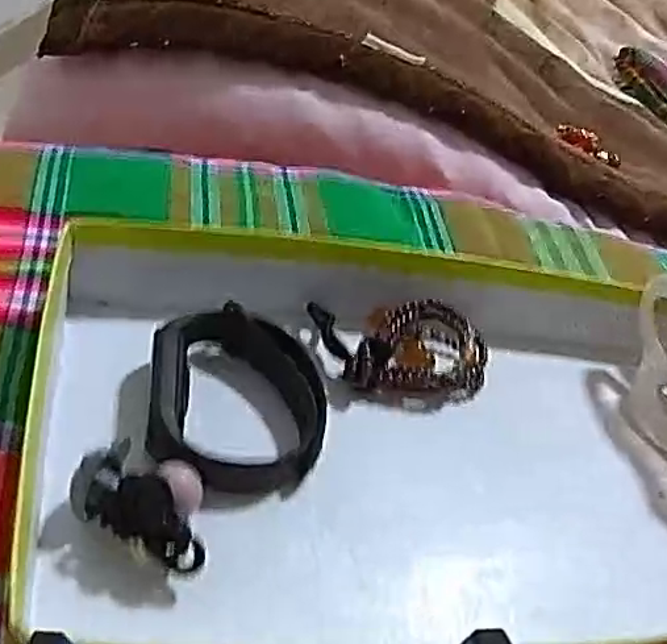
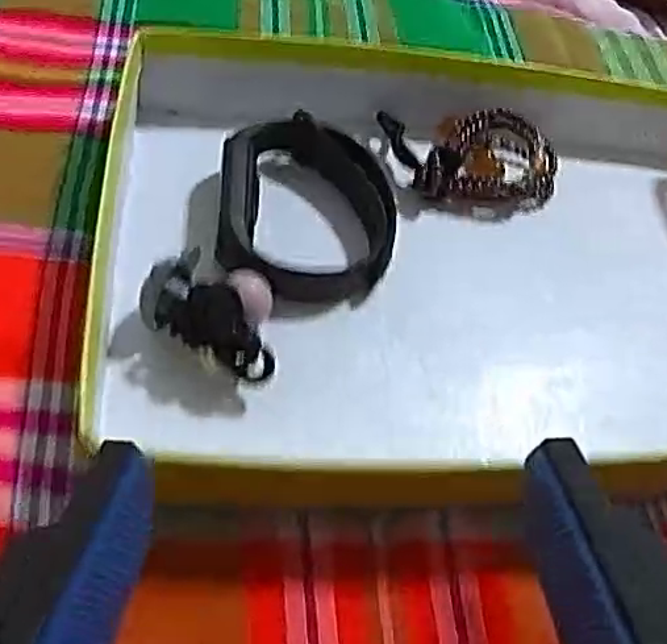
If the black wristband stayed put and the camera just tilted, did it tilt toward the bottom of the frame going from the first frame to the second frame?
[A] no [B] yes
B
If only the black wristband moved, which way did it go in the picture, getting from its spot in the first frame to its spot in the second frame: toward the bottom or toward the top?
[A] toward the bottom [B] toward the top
B
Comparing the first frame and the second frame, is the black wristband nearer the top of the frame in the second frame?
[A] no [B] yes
B
